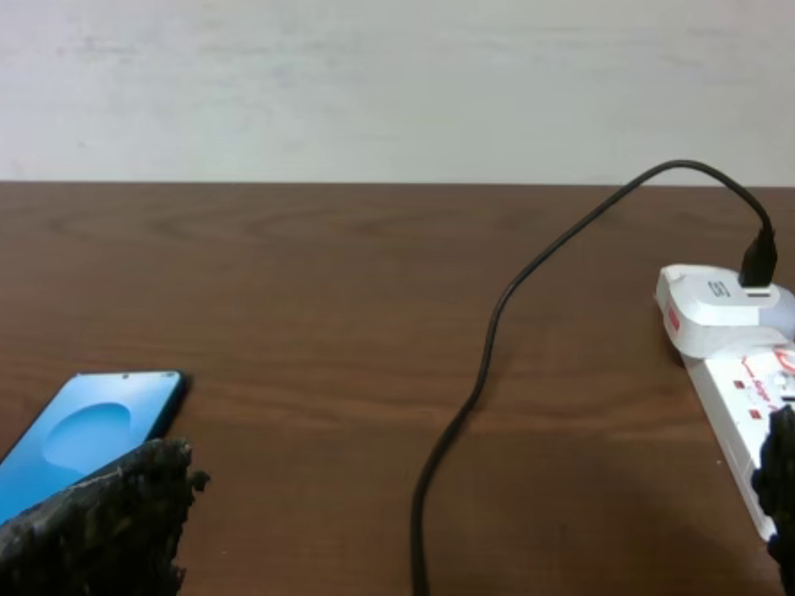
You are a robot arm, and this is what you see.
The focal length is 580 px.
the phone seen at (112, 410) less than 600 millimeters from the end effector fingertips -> Yes
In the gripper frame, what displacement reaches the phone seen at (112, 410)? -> Left 197 millimeters; down 137 millimeters; forward 194 millimeters
